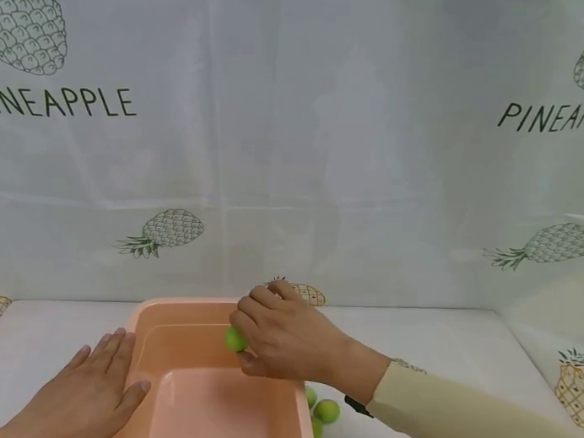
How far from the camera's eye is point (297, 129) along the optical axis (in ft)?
1.625

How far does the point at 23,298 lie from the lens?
2.294 feet

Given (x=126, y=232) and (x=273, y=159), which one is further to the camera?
(x=126, y=232)

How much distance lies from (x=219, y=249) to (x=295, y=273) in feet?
0.498

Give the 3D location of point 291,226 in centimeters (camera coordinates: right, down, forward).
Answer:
(-0.1, 1.5, 60.8)

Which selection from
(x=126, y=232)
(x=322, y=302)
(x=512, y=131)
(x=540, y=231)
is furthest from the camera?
(x=322, y=302)

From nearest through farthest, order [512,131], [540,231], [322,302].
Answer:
[512,131] → [540,231] → [322,302]

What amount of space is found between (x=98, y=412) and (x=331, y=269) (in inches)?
17.85

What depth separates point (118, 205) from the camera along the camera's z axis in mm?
539

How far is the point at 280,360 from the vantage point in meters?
0.405

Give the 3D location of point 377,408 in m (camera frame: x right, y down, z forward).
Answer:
(0.083, 0.203, 0.363)

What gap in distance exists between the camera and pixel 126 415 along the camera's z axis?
1.203 feet

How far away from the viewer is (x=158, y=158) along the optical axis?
1.624 feet

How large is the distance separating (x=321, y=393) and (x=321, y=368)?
0.236 metres

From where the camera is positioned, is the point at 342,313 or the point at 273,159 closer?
the point at 273,159

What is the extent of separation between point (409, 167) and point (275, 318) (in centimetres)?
29.5

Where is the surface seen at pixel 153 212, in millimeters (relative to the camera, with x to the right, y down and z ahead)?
(-206, -10, 557)

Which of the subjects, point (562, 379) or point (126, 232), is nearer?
point (126, 232)

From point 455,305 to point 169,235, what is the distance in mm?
578

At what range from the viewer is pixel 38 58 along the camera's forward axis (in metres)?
0.392

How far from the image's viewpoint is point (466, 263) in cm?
70.2

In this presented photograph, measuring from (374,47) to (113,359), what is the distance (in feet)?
1.580

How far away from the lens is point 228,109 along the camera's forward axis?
1.524 ft
